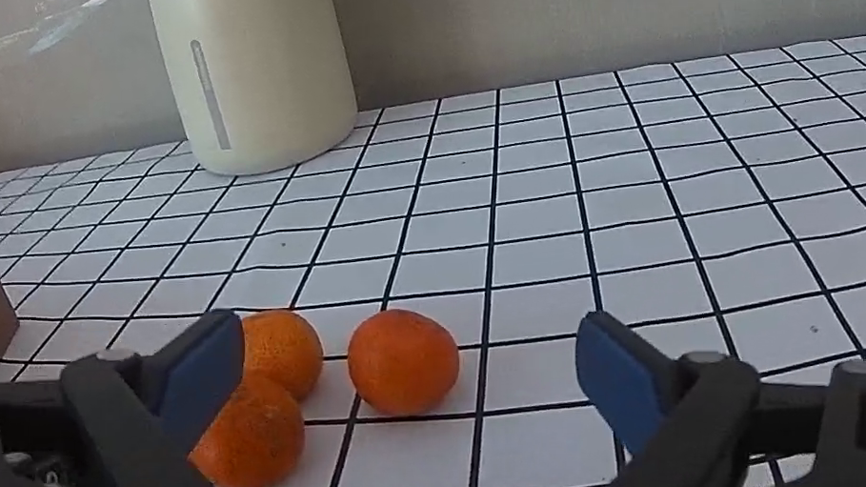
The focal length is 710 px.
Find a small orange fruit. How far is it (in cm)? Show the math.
Location: (405, 361)
Edges: (348, 363), (458, 363)
Size in the image = 458 - 348 = 110 px
True size ~ 3.9 cm
Depth = focal length * true size / size in the image = 710 * 3.9 / 110 = 25.2 cm
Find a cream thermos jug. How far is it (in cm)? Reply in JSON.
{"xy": [246, 21], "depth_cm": 46.3}
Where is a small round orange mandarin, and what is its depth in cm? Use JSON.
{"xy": [283, 348], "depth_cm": 25.2}
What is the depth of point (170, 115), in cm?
64.5
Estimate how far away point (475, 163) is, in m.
0.439
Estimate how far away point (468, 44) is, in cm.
58.0
